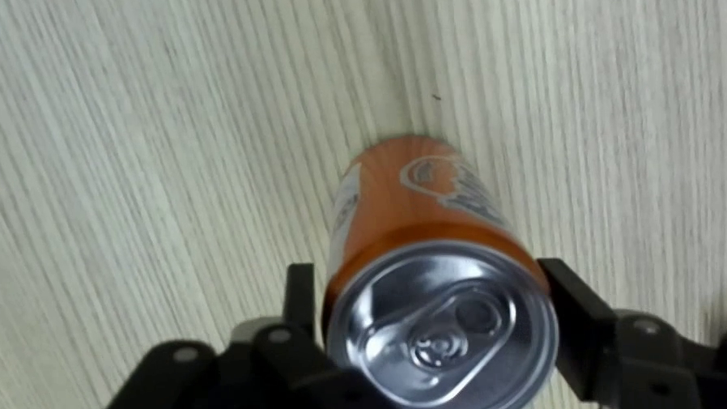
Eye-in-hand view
(1) Can you tell how far the orange can at pixel (413, 208) is from the camera?
Solution: About 0.151 m from the camera.
(2) Can you tell how far the spot at (13, 299) is from the camera?
Solution: About 0.250 m from the camera.
(3) Can you tell how far the spot at (585, 25) is from the camera?
Solution: About 0.218 m from the camera.
(4) Can you tell how far the spot at (55, 99) is from the camera?
Solution: About 0.223 m from the camera.
(5) Can you tell how far the spot at (87, 89) is from the camera?
Solution: About 0.222 m from the camera.
